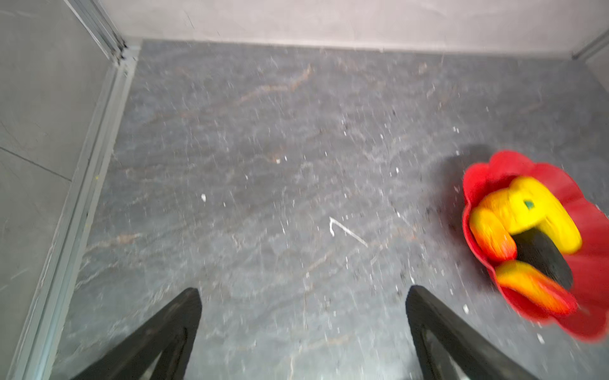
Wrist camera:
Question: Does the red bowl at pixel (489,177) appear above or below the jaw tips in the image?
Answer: Above.

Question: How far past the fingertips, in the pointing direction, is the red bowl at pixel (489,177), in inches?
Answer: Approximately 10.5 inches.

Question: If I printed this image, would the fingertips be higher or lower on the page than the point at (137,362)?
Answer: Higher.

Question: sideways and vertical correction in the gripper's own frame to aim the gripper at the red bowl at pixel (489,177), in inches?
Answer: 12.8 inches to the right and 2.7 inches down.

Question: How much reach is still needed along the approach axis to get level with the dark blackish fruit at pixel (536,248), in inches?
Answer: Approximately 6.9 inches.

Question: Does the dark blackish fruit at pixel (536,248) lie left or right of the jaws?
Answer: Right.

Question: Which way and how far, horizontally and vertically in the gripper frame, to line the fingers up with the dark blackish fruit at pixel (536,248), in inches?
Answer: 13.6 inches to the right and 5.3 inches down.

